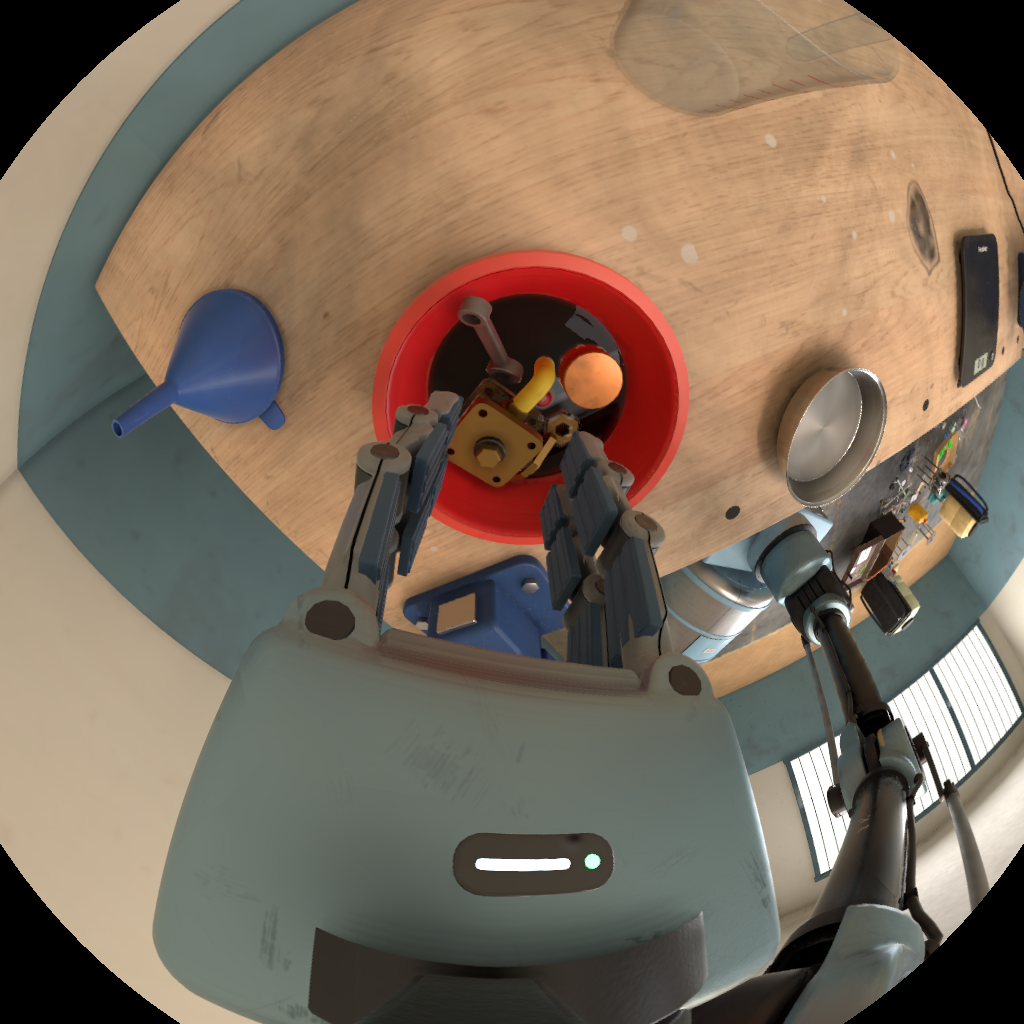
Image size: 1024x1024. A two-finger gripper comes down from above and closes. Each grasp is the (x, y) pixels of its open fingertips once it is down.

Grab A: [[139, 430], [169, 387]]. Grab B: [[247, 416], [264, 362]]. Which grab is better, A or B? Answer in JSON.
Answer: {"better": "A", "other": "slips"}

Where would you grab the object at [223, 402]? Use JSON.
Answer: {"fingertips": [[153, 380], [166, 421]]}

